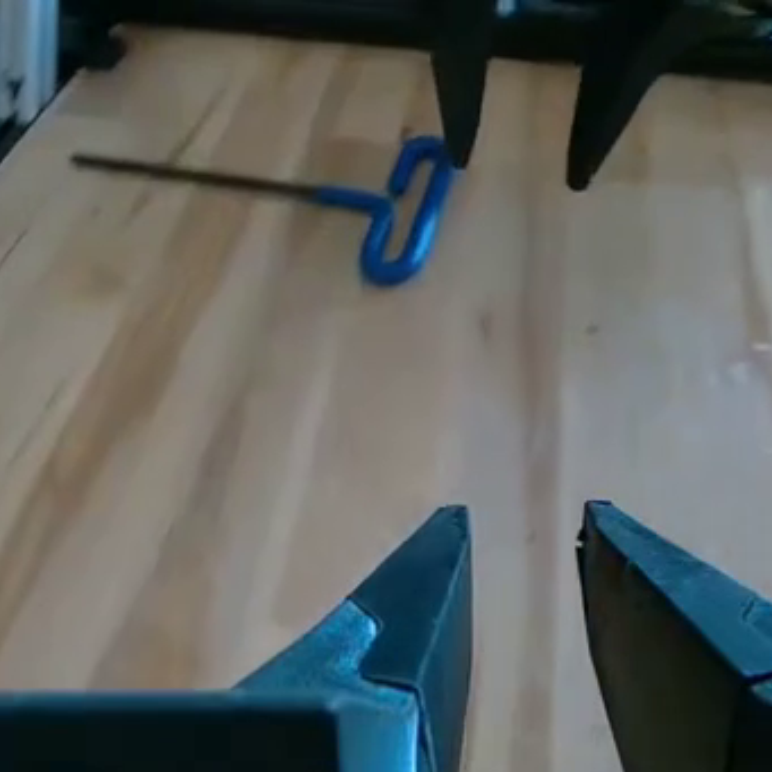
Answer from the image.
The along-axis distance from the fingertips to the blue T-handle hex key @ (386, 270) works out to 216 mm.
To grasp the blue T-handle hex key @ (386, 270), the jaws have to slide left.
